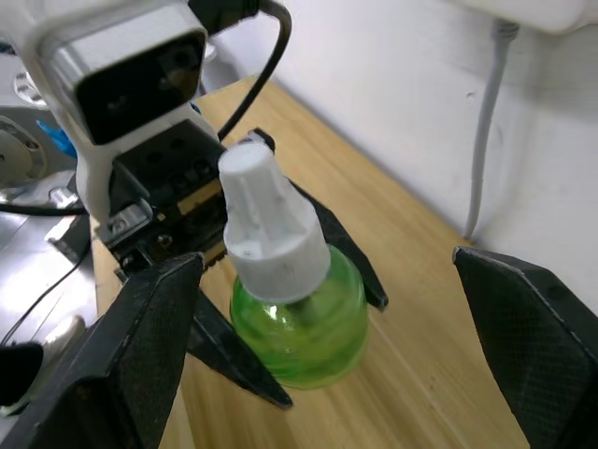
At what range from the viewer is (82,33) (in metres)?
0.09

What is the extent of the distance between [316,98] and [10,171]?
0.34 metres

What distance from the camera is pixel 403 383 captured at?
0.725ft

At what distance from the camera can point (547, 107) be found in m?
0.19

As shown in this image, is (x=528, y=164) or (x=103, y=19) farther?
(x=528, y=164)

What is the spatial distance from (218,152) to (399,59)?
0.20 metres

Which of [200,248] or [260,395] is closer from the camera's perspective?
[260,395]

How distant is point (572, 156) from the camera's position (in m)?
0.19

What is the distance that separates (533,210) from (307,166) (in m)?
0.22

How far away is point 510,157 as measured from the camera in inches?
8.75

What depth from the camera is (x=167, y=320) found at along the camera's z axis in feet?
0.25

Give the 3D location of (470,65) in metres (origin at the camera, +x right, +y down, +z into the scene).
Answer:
(0.102, -0.095, 0.216)

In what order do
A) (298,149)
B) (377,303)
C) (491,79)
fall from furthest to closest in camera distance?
1. (298,149)
2. (491,79)
3. (377,303)

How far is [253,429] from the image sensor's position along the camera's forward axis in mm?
220

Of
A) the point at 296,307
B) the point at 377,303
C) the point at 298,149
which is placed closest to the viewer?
the point at 296,307

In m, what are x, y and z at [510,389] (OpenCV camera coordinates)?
(0.045, 0.036, 0.077)

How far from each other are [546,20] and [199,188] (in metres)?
0.15

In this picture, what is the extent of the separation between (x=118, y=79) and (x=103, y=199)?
0.204 ft

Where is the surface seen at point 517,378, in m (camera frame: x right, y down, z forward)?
(0.045, 0.032, 0.075)

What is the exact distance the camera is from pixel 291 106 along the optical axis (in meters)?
0.49

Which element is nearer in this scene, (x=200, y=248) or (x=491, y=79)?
(x=200, y=248)

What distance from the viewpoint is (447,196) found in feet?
0.99
